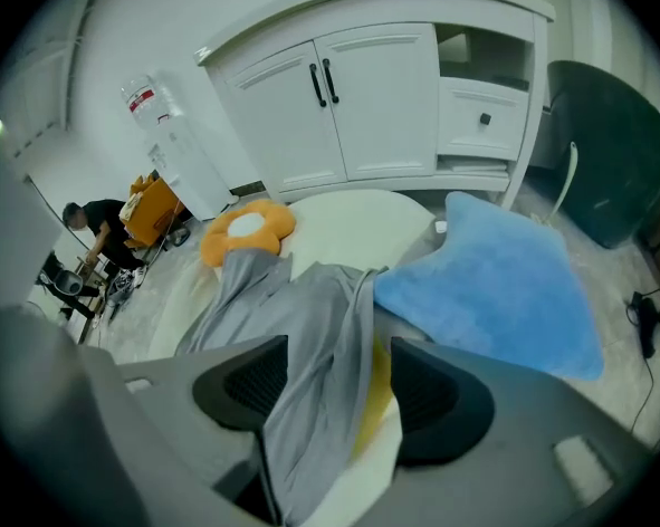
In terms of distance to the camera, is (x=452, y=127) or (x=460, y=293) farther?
(x=452, y=127)

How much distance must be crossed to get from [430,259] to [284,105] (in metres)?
0.55

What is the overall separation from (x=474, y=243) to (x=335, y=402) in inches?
10.18

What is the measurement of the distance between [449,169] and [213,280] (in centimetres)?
80.5

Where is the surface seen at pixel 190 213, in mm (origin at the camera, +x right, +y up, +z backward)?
(-1432, 494, -1411)

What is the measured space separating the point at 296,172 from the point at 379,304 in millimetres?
546

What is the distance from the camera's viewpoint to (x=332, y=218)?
465mm

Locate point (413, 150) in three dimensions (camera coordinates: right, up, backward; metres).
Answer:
(0.249, 0.339, -0.411)

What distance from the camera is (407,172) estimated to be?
1.552ft

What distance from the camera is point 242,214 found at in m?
0.52

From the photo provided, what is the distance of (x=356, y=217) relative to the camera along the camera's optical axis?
1.427 feet

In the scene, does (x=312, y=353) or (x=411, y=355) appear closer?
(x=411, y=355)

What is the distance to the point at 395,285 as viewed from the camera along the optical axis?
0.721 feet

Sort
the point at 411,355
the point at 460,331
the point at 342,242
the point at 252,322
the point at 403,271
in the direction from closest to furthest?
1. the point at 411,355
2. the point at 460,331
3. the point at 403,271
4. the point at 252,322
5. the point at 342,242

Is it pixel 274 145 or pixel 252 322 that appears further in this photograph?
pixel 274 145

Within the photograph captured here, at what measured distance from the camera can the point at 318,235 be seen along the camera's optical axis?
44.4 cm

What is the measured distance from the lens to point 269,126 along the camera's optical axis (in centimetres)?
43.0

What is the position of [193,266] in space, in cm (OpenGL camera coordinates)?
(-44.5, -1.2, -46.9)

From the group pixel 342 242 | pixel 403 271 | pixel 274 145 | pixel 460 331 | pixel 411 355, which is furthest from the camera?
pixel 274 145

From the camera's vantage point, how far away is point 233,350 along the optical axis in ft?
0.21

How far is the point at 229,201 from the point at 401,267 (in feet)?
4.99

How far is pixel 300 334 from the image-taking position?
0.784ft
